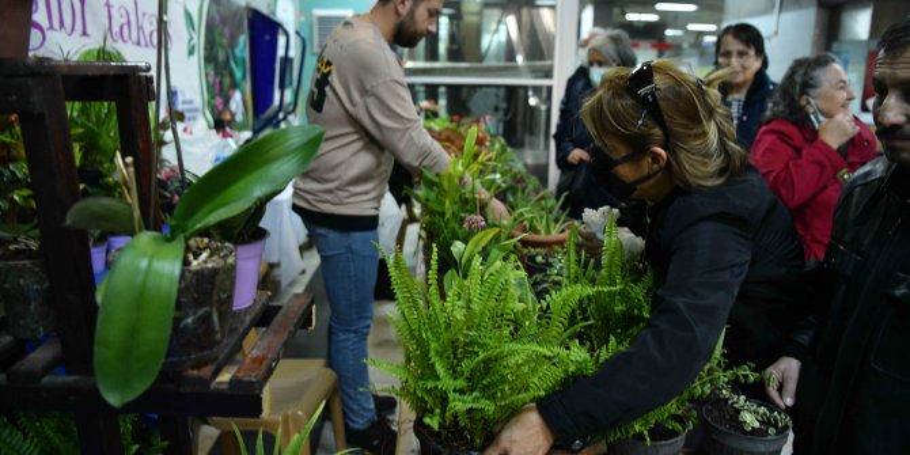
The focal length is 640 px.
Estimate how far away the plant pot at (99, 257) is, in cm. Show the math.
Endpoints: (99, 242), (99, 273)
Physical span ≈ 5.2 cm
Span in pixels = 273 - 242 = 31 px
Depth = focal length · physical span / span in pixels = 640 · 5.2 / 31 = 107.4 cm
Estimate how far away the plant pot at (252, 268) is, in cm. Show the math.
Endpoints: (255, 228), (240, 310)
Physical span ≈ 12.4 cm
Span in pixels = √((255 - 240)² + (310 - 228)²) = 83 px
Depth = focal length · physical span / span in pixels = 640 · 12.4 / 83 = 95.6 cm
